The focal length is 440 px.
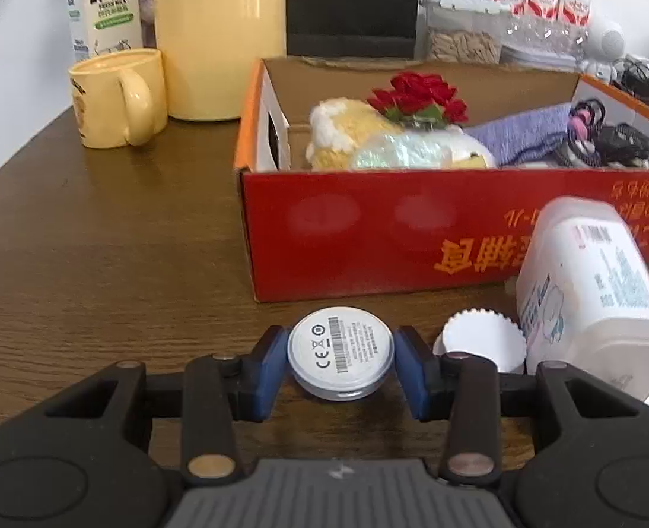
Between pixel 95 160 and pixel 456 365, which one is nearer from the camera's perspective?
pixel 456 365

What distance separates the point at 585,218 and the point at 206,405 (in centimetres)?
15.7

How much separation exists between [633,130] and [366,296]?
239mm

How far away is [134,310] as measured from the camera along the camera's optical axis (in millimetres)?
213

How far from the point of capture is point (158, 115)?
395 millimetres

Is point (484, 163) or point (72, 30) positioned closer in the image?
point (484, 163)

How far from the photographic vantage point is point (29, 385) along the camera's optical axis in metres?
0.170

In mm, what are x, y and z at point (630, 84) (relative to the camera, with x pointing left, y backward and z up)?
(-547, -604, 311)

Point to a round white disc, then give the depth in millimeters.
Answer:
[339,353], 142 millimeters

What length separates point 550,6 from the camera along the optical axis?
1.768 feet

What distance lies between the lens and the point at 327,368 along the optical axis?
0.138 m

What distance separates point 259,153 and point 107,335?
4.62 inches

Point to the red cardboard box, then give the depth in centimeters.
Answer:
(464,240), 20.2 centimeters

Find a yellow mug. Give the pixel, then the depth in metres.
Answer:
(117, 103), 0.350 metres

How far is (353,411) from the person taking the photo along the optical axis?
0.553 feet

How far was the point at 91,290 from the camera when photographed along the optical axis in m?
0.224

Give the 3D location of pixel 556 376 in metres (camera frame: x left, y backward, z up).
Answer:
(-0.053, -0.089, -0.027)

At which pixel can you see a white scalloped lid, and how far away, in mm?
(482, 341), 176 mm

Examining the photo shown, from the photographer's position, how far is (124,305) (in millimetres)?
215

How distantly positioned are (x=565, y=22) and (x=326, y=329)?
26.90 inches

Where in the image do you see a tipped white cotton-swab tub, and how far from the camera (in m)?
(592, 300), 0.126 m

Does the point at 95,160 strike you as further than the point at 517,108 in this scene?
No
